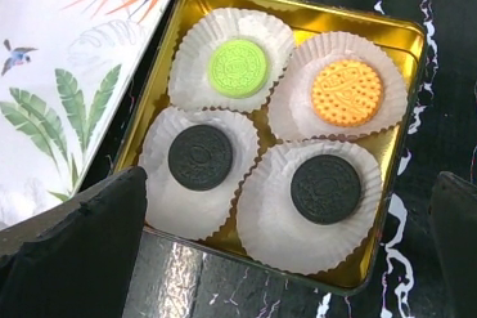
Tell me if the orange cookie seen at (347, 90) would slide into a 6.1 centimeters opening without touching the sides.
yep
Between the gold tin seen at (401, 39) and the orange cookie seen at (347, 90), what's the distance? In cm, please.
4.9
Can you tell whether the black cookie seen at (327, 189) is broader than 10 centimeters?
nope
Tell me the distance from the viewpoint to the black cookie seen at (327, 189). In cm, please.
32.7
